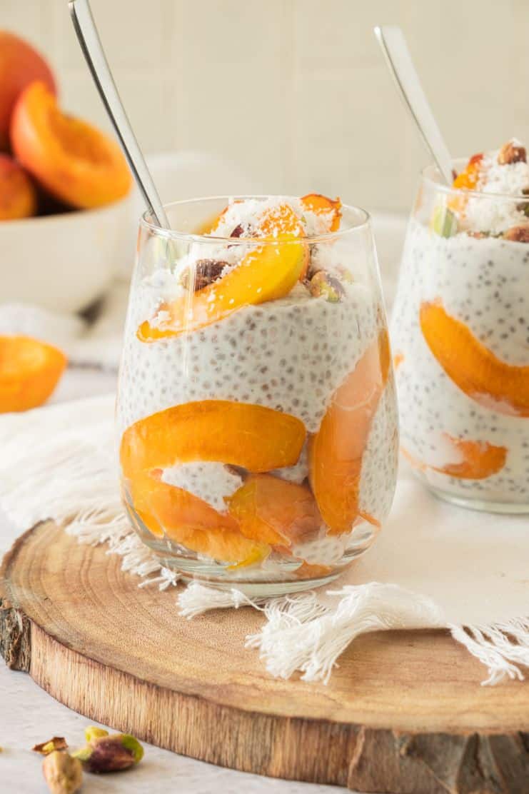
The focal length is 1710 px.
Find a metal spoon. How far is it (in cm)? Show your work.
Position in the image: (414, 94)
Opposite edges: (383, 25), (450, 183)
Span in the image = sqrt((450 - 383)**2 + (183 - 25)**2) = 172 px
True span ~ 5.3 cm
Distance = focal length * true span / span in the image = 1710 * 5.3 / 172 = 52.7 cm
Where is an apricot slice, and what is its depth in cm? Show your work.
Position in the image: (347, 438)
Opposite edges: (330, 533), (382, 331)
Span in the image = sqrt((382 - 330)**2 + (533 - 331)**2) = 209 px
True span ~ 5.6 cm
Distance = focal length * true span / span in the image = 1710 * 5.6 / 209 = 45.8 cm
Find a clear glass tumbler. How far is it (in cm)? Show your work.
Position in the image: (256, 400)
Opposite edges: (240, 200), (266, 594)
Span in the image = sqrt((266 - 240)**2 + (594 - 200)**2) = 395 px
True span ~ 10.4 cm
Distance = focal length * true span / span in the image = 1710 * 10.4 / 395 = 45.0 cm
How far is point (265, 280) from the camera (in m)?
0.44
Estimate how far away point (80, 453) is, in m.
0.58
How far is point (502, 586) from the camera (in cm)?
47.9
